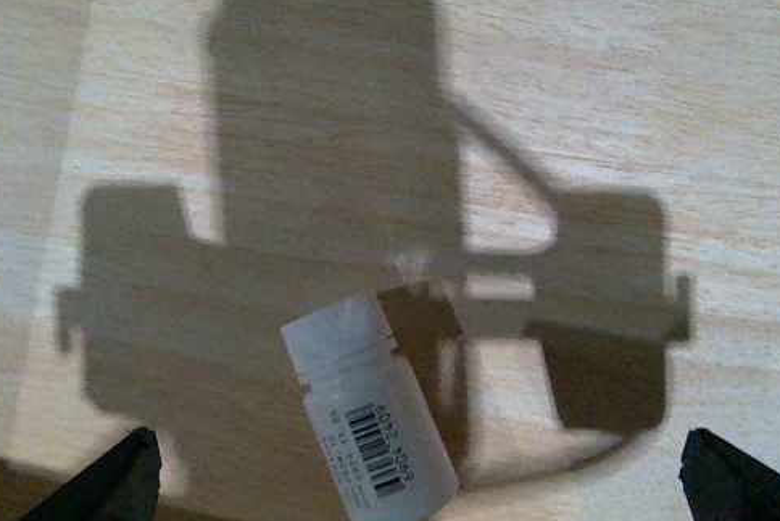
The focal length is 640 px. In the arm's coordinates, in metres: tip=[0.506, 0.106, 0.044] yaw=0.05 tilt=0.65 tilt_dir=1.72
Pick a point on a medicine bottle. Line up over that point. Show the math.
Medicine bottle: at (368, 416)
Going straight down, the gripper lands at: (413, 433)
Error right in the picture: about -0.010 m
Error up in the picture: about 0.003 m
Picture right, in the arm's axes = (cos(yaw), sin(yaw)) = (cos(0.05), sin(0.05)) = (0.999, 0.050)
Picture up, in the arm's axes = (-sin(yaw), cos(yaw)) = (-0.050, 0.999)
Move = error right * picture right + error up * picture up = -0.010 * (0.999, 0.050) + 0.003 * (-0.050, 0.999) = (-0.010, 0.002) m
Goal = tip + move = (0.506, 0.106) + (-0.010, 0.002) = (0.496, 0.108) m
Distance to move = sqrt((-0.010)^2 + 0.002^2) = 0.010 m
Lined up to begin with (within 0.02 m)? 0.010 < 0.02, so yes
